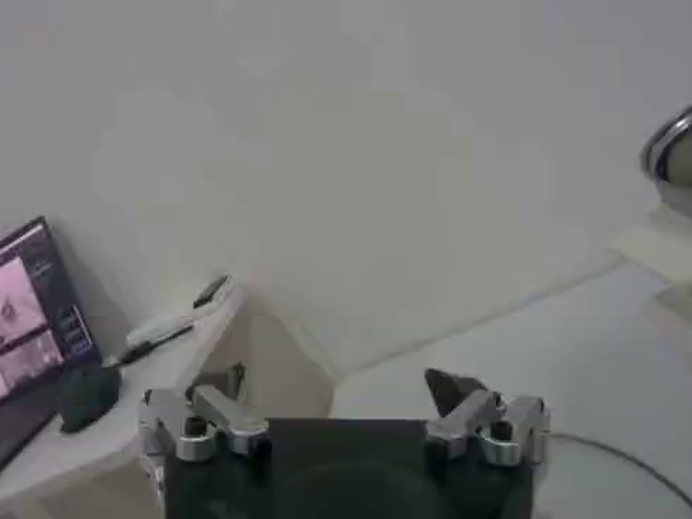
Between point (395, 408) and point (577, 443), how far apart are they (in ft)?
0.733

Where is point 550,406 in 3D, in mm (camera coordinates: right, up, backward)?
(207, -150, -488)

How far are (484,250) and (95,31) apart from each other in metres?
0.608

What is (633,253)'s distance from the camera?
0.983 ft

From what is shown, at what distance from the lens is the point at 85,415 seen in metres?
0.471

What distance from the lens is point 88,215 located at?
688mm

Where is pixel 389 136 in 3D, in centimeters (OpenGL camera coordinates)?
(5.6, 16.2, -61.7)

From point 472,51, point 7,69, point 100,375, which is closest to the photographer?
point 100,375

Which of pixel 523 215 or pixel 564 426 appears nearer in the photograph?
pixel 564 426

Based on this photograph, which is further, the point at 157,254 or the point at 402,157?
the point at 157,254

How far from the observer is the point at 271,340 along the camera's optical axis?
28.75 inches

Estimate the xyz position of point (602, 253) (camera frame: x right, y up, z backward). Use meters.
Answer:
(0.340, 0.009, -0.642)

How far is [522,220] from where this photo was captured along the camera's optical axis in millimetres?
638

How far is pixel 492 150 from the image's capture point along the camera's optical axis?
61.3cm

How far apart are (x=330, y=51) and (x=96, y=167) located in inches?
14.95

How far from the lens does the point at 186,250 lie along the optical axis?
0.693 m

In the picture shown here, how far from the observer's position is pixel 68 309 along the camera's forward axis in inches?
26.80

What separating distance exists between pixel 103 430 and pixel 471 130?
0.544m

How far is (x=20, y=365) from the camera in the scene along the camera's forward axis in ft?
2.306

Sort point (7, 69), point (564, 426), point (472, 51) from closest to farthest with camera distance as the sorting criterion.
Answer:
point (564, 426), point (472, 51), point (7, 69)

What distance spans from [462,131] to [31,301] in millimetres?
687

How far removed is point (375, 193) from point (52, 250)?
497 mm

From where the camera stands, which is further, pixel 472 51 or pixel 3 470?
pixel 472 51
